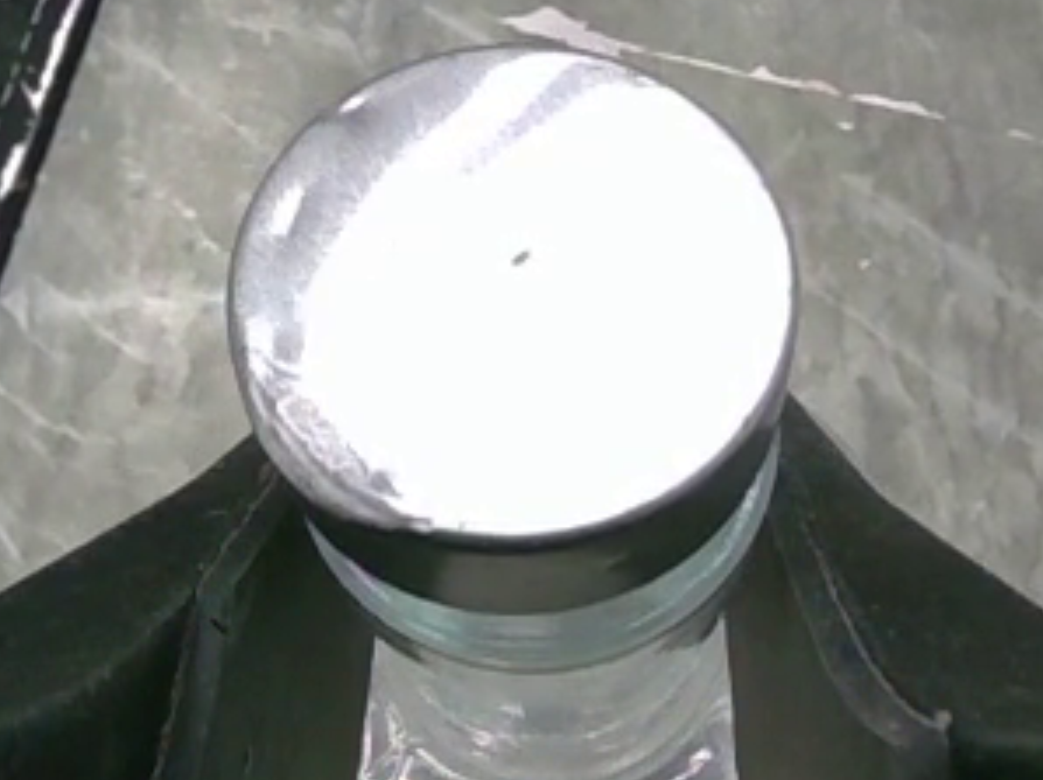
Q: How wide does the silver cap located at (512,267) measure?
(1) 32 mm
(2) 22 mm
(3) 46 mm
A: 1
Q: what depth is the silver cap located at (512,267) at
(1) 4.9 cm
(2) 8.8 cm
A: 2
